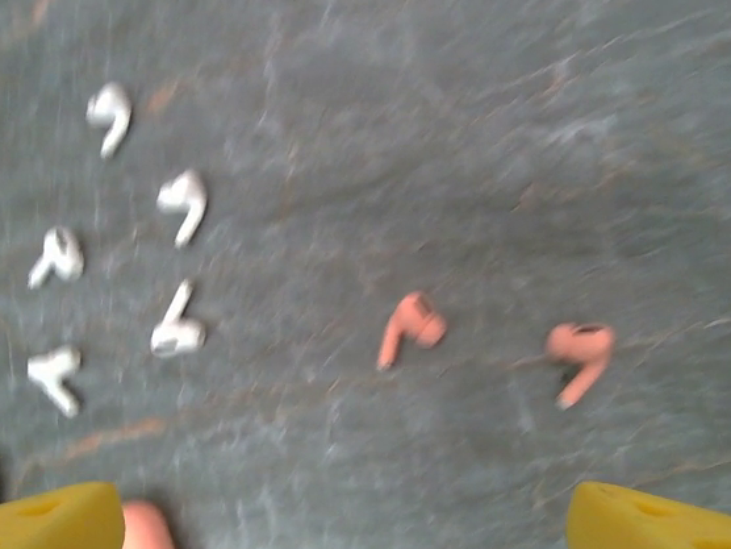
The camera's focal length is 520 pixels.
If this photo were turned upside down, would the white earbud at pixel 109,108 show up to the right or left of the coral earbud at pixel 587,345?
right
If this image were projected onto a thin translucent screen, which side of the coral earbud at pixel 587,345 would the white earbud at pixel 109,108 seem to be on, left or right, to someone standing beside the projector?
left
